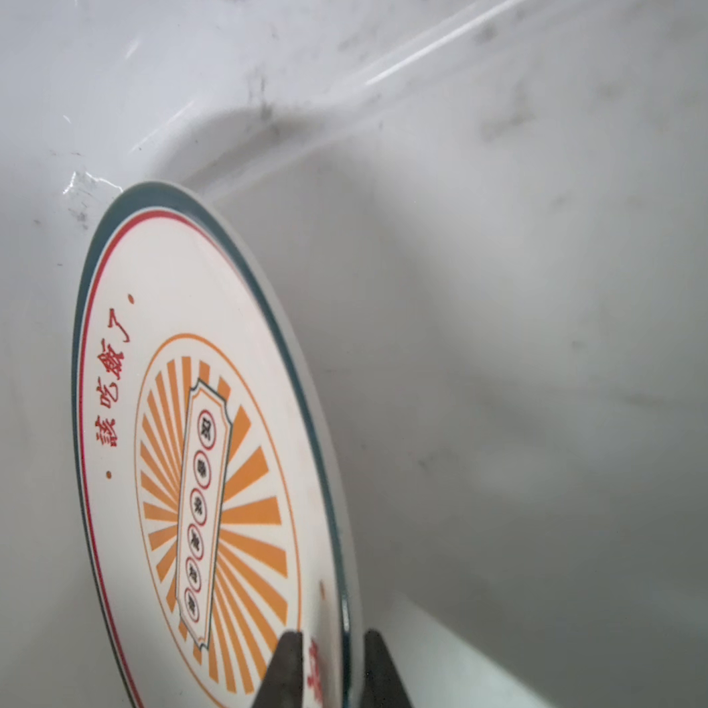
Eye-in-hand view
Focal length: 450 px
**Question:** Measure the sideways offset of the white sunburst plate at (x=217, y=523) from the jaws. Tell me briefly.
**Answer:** From here, 3.2 centimetres left.

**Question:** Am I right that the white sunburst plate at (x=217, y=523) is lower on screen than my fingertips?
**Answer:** No.

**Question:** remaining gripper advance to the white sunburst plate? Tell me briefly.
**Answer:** Roughly 4.4 centimetres ahead of the tips.

